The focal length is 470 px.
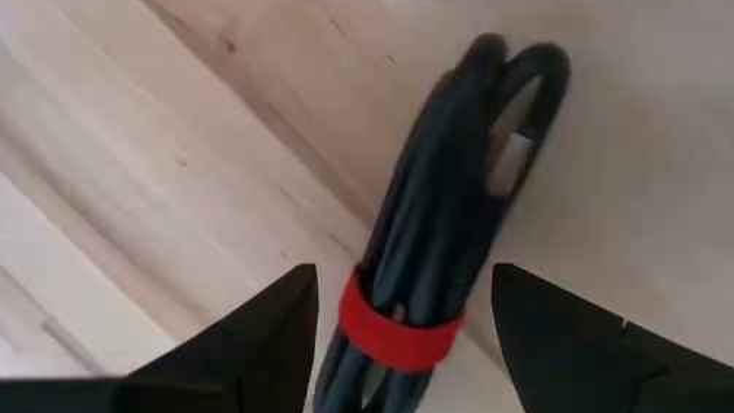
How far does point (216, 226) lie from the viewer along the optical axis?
150mm

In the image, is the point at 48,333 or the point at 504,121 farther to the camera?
the point at 48,333

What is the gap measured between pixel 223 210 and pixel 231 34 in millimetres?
53

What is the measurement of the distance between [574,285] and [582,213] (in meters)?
0.020

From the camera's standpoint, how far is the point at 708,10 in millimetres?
93

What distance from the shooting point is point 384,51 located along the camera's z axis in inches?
4.51

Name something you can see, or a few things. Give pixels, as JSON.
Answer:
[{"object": "red tie", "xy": [397, 336]}, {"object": "coiled black cable", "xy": [442, 231]}]

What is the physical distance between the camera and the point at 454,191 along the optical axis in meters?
0.099

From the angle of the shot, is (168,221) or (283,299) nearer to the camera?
(283,299)

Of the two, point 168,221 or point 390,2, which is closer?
point 390,2

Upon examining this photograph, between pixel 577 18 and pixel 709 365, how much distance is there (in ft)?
0.236

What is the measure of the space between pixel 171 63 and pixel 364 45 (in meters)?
0.058

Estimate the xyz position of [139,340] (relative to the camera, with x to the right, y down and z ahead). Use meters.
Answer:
(-0.089, 0.052, 0.183)

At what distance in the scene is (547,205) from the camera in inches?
4.57

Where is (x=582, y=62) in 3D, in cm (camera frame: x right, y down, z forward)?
(4.7, -3.2, 10.3)

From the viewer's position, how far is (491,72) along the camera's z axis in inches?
3.71

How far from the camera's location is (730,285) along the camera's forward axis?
4.33 inches

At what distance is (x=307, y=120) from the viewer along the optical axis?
0.127 m
